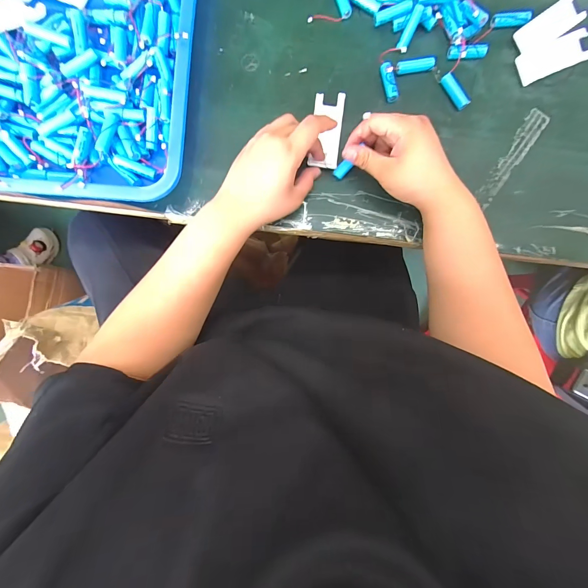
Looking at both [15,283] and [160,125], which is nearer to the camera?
[160,125]

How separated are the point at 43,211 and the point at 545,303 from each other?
5.252 feet

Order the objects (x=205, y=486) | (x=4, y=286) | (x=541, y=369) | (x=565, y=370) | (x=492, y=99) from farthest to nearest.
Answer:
(x=4, y=286), (x=565, y=370), (x=492, y=99), (x=541, y=369), (x=205, y=486)

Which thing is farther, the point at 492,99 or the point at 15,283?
the point at 15,283

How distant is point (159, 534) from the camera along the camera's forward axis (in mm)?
158

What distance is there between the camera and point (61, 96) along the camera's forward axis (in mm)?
382

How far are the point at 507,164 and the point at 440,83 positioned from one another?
0.145 meters

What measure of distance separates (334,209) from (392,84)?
18.6 cm

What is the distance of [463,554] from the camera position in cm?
16.6

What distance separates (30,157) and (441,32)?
22.60 inches

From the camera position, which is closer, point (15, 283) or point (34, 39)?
point (34, 39)

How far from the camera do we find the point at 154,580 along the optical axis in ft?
0.468

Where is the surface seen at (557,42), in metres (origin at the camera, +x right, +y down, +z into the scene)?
(0.367, -0.350, 0.410)

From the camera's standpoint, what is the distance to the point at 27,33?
14.40 inches

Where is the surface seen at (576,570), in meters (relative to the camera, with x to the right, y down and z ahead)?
(0.148, 0.144, 0.154)

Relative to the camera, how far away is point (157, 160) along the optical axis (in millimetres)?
392

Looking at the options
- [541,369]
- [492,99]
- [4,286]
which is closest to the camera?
[541,369]

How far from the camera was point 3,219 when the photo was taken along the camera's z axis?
3.453 ft

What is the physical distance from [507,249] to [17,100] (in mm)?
667

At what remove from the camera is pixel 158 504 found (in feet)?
0.553

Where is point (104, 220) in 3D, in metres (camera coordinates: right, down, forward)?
(-0.300, -0.116, 0.468)

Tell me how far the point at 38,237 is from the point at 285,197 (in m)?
1.194

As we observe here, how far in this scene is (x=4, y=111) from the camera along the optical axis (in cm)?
38.0
